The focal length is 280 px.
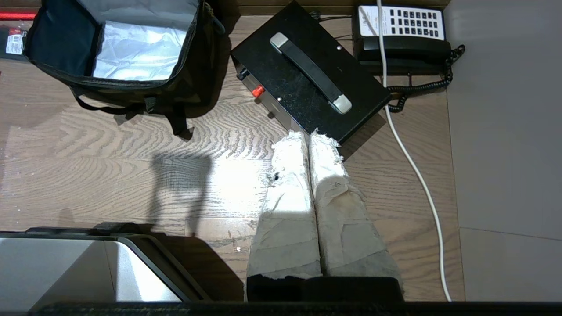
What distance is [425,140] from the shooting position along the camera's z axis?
2.164ft

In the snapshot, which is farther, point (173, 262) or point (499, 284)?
point (499, 284)

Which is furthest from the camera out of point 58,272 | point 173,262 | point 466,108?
point 466,108

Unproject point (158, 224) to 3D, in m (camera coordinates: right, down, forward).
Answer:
(-0.278, 0.146, 0.632)

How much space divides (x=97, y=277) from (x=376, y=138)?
58.4cm

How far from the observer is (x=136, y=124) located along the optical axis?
673 millimetres

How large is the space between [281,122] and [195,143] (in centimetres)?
20.8

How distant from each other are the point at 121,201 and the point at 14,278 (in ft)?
0.95

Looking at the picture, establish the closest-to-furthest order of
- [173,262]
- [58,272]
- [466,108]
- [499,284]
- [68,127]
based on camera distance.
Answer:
[58,272] < [173,262] < [499,284] < [466,108] < [68,127]

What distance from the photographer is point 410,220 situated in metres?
0.63

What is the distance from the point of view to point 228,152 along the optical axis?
26.00 inches

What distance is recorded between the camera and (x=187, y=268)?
2.019 ft

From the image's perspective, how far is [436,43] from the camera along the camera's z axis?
62.7cm

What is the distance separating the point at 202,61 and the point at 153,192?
31.4cm

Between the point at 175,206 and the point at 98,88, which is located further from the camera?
the point at 175,206

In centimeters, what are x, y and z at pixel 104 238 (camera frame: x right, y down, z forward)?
(-23.3, 10.3, 36.8)

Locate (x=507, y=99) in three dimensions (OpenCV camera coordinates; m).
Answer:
(0.409, -0.108, 0.507)

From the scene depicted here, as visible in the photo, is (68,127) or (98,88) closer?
(98,88)

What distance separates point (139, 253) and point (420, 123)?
0.63 meters

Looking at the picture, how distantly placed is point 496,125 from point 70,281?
73.7cm

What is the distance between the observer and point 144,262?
1.179ft

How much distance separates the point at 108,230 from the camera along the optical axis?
505mm

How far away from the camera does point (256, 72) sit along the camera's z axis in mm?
537
